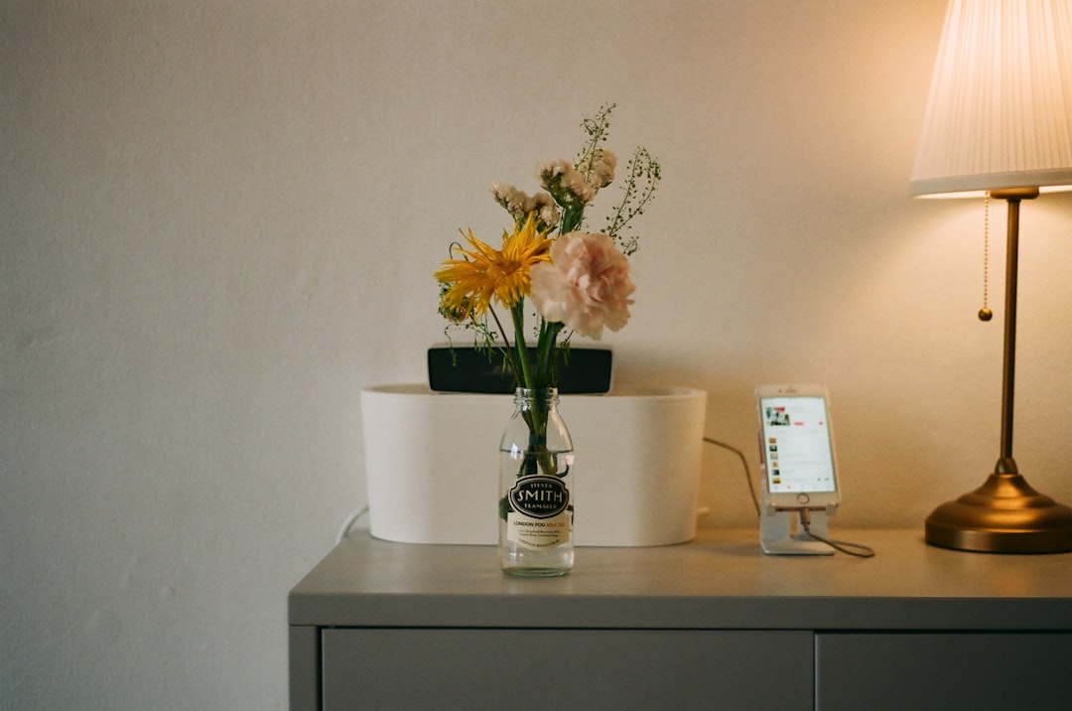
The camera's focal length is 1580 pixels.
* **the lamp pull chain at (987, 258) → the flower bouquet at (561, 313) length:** 56.6 centimeters
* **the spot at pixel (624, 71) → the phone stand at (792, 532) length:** 50.7 centimeters
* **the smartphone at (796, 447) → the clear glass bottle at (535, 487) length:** 29.2 centimeters
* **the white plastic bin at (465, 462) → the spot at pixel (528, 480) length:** 14.1 centimeters
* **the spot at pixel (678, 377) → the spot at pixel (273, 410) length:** 42.8 centimeters
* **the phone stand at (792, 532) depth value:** 158.1 centimeters
